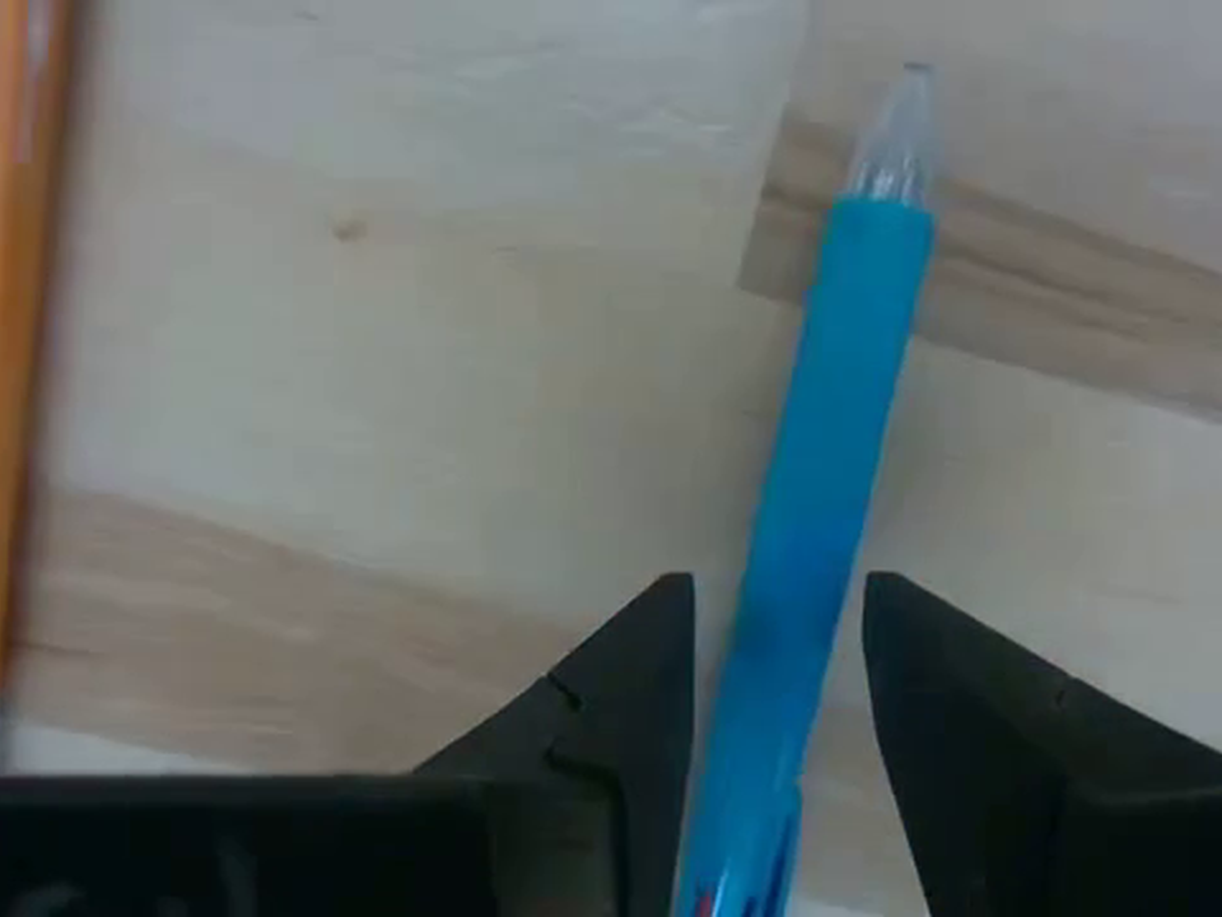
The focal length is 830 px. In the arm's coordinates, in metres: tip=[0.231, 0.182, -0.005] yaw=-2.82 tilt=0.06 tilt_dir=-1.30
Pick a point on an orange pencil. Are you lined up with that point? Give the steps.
Orange pencil: pixel (1, 334)
Spot straight below the gripper: (782, 605)
Error right in the picture ≈ -0.102 m
Error up in the picture ≈ 0.034 m
Picture right, in the arm's axes = (cos(yaw), sin(yaw)) = (cos(-2.82), sin(-2.82)) = (-0.949, -0.316)
Picture up, in the arm's axes = (-sin(yaw), cos(yaw)) = (0.316, -0.949)
Move = error right × picture right + error up × picture up = -0.102 × (-0.949, -0.316) + 0.034 × (0.316, -0.949) = (0.108, 0.000) m
New position = tip + move = (0.231, 0.182) + (0.108, 0.000) = (0.339, 0.182) m
Length of the move = √(0.108² + 0.000²) = 0.108 m
Lined up (within 0.02 m)? 0.108 ≥ 0.02, so no
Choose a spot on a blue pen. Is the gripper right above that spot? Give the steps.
Blue pen: pixel (821, 459)
Spot straight below the gripper: (782, 605)
Error right in the picture ≈ 0.003 m
Error up in the picture ≈ 0.020 m
Picture right, in the arm's axes = (cos(yaw), sin(yaw)) = (cos(-2.82), sin(-2.82)) = (-0.949, -0.316)
Picture up, in the arm's axes = (-sin(yaw), cos(yaw)) = (0.316, -0.949)
Move = error right × picture right + error up × picture up = 0.003 × (-0.949, -0.316) + 0.020 × (0.316, -0.949) = (0.003, -0.020) m
New position = tip + move = (0.231, 0.182) + (0.003, -0.020) = (0.234, 0.162) m
Length of the move = √(0.003² + (-0.020)²) = 0.02022 m
Lined up (within 0.02 m)? 0.02022 ≥ 0.02, so no
